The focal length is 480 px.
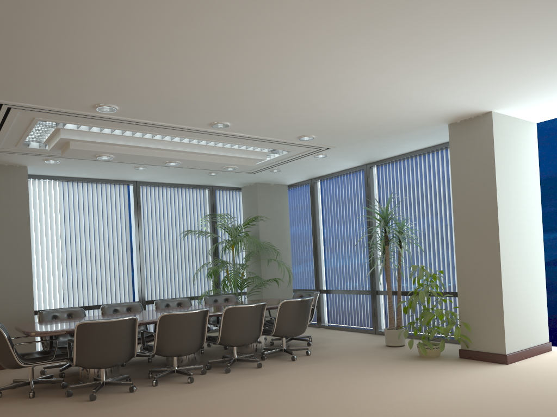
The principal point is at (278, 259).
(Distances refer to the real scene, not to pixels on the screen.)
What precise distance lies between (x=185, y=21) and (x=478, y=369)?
4.72 metres

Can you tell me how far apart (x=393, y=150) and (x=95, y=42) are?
16.9ft

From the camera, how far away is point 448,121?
20.0 ft

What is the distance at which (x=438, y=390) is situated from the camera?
4.78m

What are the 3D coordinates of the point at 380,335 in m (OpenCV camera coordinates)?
(1.79, 1.33, 8.40)

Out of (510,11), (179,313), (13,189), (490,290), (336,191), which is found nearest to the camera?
(510,11)

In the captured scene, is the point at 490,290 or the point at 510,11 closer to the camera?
the point at 510,11

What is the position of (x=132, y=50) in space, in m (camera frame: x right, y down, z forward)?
(-1.12, -1.61, 3.69)

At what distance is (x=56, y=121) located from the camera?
5.28 metres

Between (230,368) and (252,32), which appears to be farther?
(230,368)

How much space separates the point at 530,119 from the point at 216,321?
5347 millimetres

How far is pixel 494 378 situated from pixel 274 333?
279 centimetres

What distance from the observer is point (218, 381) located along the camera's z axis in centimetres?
562

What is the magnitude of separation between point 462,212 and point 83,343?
15.6 ft

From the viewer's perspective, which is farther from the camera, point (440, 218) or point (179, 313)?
point (440, 218)

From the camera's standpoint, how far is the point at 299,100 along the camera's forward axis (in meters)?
5.01

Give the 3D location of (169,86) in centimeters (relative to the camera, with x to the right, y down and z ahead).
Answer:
(-101, -161, 446)

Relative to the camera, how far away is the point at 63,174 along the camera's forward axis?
8.10 m

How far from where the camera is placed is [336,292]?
9324 millimetres

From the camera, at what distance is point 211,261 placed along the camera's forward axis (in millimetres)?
9061

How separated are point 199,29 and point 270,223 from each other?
6659mm

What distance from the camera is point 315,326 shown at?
32.3 ft

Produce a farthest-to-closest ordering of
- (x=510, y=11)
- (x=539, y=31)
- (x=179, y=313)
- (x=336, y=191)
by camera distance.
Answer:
(x=336, y=191)
(x=179, y=313)
(x=539, y=31)
(x=510, y=11)
